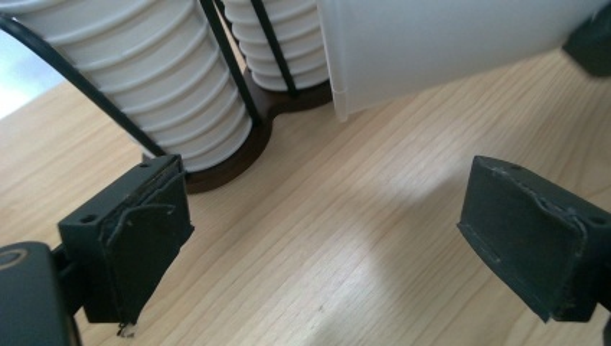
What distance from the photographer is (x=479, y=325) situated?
136mm

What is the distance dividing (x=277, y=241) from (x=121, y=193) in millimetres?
121

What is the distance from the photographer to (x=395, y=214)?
0.581ft

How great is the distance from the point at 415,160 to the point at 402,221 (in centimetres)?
4.3

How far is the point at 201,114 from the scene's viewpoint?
0.621ft

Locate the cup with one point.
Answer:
(448, 43)

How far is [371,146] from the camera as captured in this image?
0.21 m

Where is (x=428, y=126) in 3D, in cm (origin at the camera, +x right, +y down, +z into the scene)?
(8.2, -3.1, 20.8)

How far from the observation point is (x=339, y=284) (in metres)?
0.16

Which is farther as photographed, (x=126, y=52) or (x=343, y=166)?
(x=343, y=166)

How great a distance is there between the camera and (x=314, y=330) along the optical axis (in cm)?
15.1

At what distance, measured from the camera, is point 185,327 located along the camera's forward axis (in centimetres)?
16.8

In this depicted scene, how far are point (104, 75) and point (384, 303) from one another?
0.18m

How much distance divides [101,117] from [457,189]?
1.115 feet

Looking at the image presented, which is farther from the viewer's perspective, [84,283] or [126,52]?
[126,52]

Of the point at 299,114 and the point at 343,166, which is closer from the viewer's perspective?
the point at 343,166

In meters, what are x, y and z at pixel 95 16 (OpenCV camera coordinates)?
(-0.091, -0.068, 0.134)

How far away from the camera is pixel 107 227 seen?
0.212 feet
